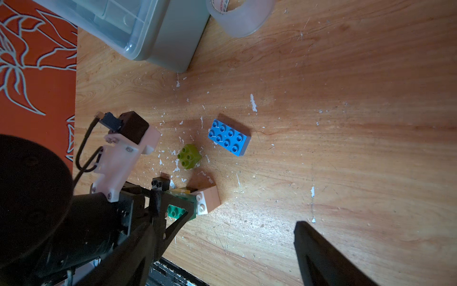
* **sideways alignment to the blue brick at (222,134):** left: 3 millimetres
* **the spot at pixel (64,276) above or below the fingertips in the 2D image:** below
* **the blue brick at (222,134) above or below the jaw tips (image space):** above
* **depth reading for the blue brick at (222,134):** 250 millimetres
